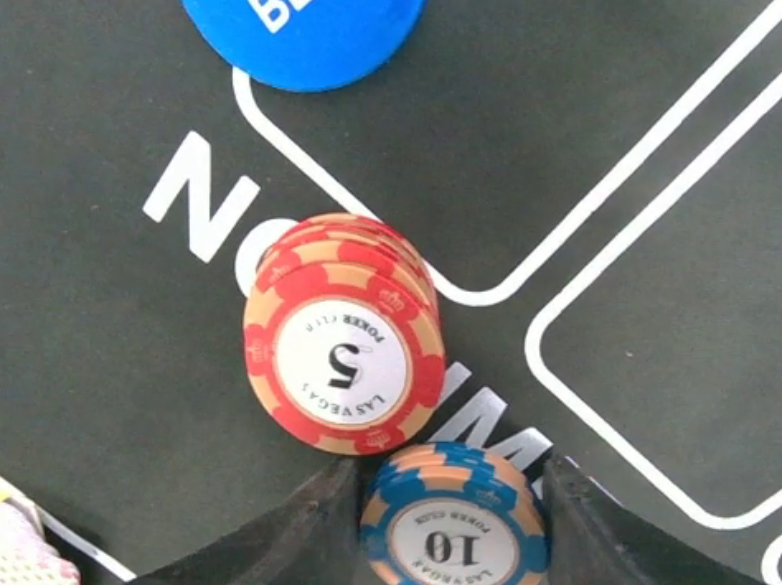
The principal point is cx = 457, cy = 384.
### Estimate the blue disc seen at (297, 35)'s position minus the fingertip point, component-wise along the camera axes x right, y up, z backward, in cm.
(-2.8, 8.4, 3.1)

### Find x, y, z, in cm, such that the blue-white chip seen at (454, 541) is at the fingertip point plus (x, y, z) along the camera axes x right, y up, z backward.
(0.1, -1.3, 1.6)

